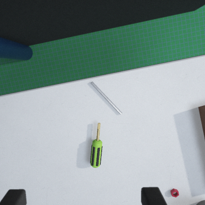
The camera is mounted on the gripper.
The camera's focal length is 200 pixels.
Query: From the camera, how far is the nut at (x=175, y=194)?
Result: ~38.1 cm
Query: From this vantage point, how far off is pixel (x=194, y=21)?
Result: ~117.4 cm
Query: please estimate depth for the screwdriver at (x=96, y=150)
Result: ~34.7 cm
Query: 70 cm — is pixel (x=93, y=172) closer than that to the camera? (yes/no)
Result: yes
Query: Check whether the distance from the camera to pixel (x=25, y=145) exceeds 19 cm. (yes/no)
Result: yes
